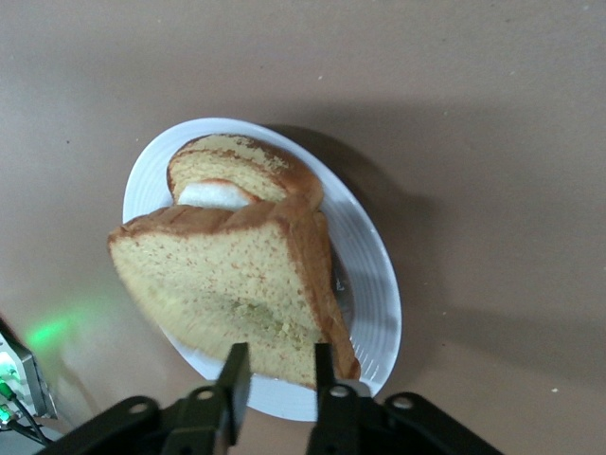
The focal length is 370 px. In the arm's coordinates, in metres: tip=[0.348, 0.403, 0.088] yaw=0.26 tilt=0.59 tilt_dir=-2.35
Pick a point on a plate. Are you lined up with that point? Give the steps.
Plate: pixel (365, 277)
Where the gripper would land: (305, 333)
Offset right in the image ≈ 0.016 m
Offset up in the image ≈ 0.017 m
Image right, in the arm's axes = (cos(yaw), sin(yaw)) = (cos(0.26), sin(0.26)) = (0.966, 0.257)
Image up, in the arm's axes = (-sin(yaw), cos(yaw)) = (-0.257, 0.966)
Move = offset right × image right + offset up × image up = 0.016 × (0.966, 0.257) + 0.017 × (-0.257, 0.966) = (0.011, 0.021) m
Goal = tip + move = (0.348, 0.403) + (0.011, 0.021) = (0.359, 0.424) m
Distance to move = √(0.011² + 0.021²) = 0.024 m
Lined up (within 0.02 m)? 0.024 ≥ 0.02, so no
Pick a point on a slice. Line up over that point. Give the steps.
Slice: pixel (222, 277)
Where the gripper would land: (305, 333)
Offset right in the image ≈ -0.048 m
Offset up in the image ≈ 0.020 m
Image right, in the arm's axes = (cos(yaw), sin(yaw)) = (cos(0.26), sin(0.26)) = (0.966, 0.257)
Image up, in the arm's axes = (-sin(yaw), cos(yaw)) = (-0.257, 0.966)
Move = offset right × image right + offset up × image up = -0.048 × (0.966, 0.257) + 0.020 × (-0.257, 0.966) = (-0.052, 0.007) m
Goal = tip + move = (0.348, 0.403) + (-0.052, 0.007) = (0.296, 0.410) m
Distance to move = √((-0.052)² + 0.007²) = 0.052 m
Already lined up (within 0.02 m)? 0.052 ≥ 0.02, so no
